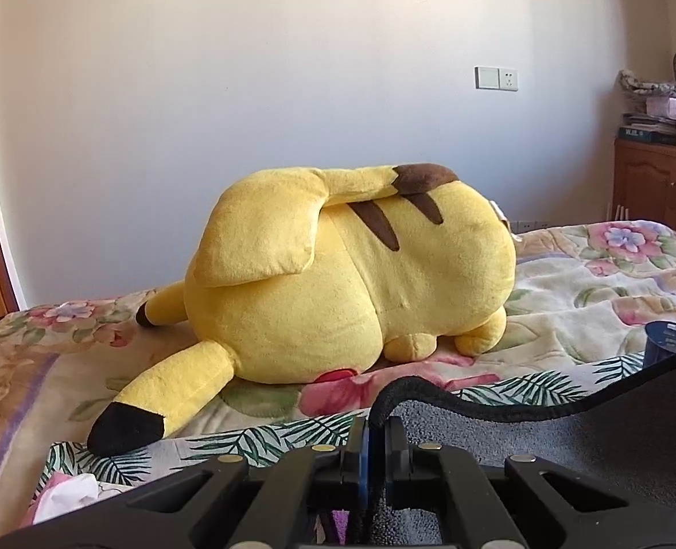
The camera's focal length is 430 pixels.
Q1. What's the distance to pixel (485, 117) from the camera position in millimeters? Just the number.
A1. 1413

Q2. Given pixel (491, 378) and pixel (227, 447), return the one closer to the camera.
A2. pixel (227, 447)

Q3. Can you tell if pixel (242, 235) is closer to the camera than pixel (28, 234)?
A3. Yes

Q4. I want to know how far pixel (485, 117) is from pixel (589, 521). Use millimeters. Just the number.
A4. 1567

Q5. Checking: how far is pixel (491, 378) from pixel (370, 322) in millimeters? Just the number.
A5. 138

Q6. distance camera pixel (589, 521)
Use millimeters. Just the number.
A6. 55

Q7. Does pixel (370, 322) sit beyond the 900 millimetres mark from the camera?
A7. No

